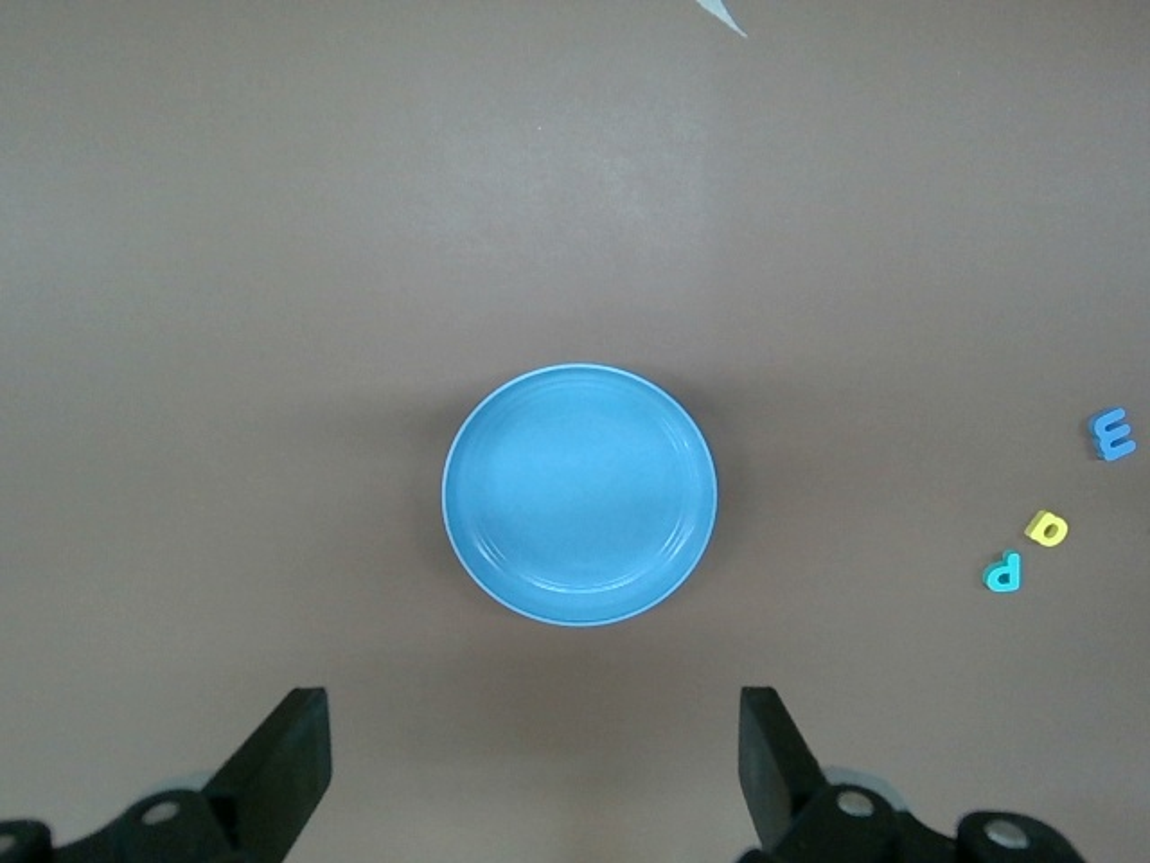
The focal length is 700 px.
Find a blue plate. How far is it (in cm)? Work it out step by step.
Location: (581, 489)
Edges: (442, 495), (716, 495)
Apparent size = 716 − 442 = 274 px
Actual size ≈ 19.6 cm
Distance from the camera = focal length × actual size ÷ apparent size = 700 × 19.6 ÷ 274 = 50.1 cm
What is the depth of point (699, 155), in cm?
47.3
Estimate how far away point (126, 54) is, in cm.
45.8
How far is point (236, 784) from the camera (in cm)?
11.4
